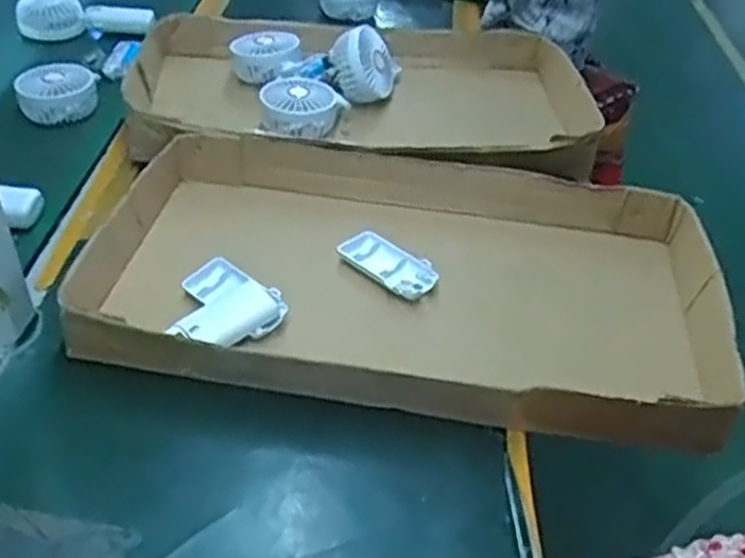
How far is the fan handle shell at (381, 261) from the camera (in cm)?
73.0
